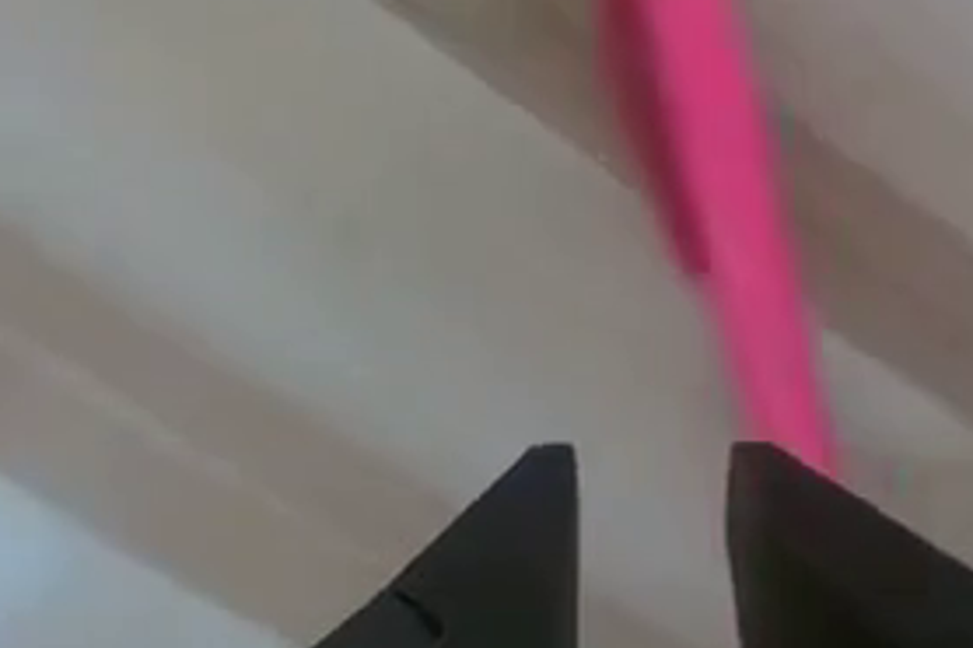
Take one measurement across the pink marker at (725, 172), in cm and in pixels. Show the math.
Physical size ≈ 1.6 cm
Opposite edges: (653, 193), (775, 159)
Size in pixels = √((775 - 653)² + (193 - 159)²) = 127 px
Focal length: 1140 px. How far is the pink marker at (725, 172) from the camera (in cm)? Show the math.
Depth = focal length × physical size / size in pixels = 1140 × 1.6 / 127 = 14.4 cm
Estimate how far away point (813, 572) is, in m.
0.080
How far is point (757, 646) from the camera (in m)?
0.094
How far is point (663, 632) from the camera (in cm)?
17.3
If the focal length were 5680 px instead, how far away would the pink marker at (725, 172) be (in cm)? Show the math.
Depth = focal length × physical size / size in pixels = 5680 × 1.6 / 127 = 71.6 cm
